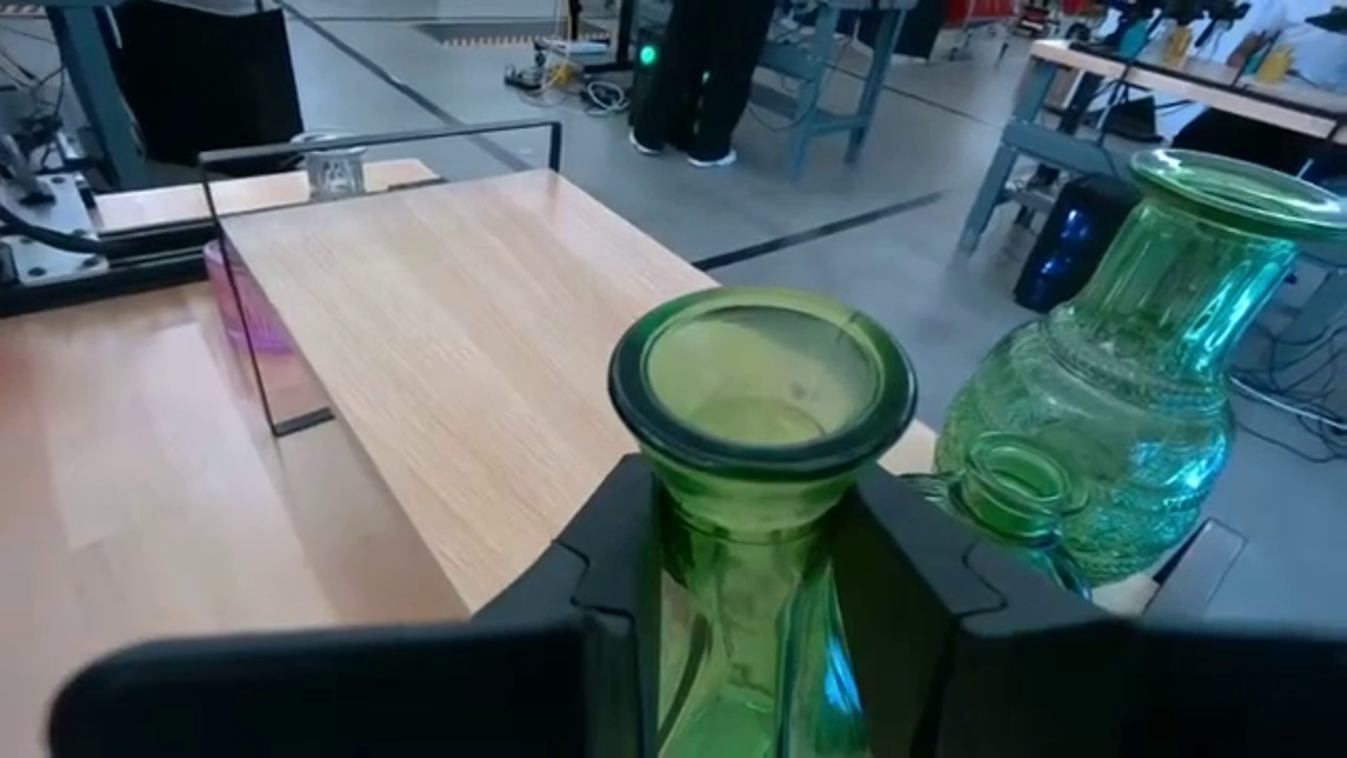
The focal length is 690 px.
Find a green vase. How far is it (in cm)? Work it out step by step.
Location: (1097, 382)
Opposite edges: (1069, 468), (1286, 175)
Apparent span = √((1286 - 1069)² + (468 - 175)²) = 365 px
True span ≈ 8.8 cm
Depth = focal length · true span / apparent span = 690 · 8.8 / 365 = 16.6 cm
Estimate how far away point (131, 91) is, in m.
2.264
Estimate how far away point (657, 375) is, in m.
0.084
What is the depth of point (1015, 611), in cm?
6.1
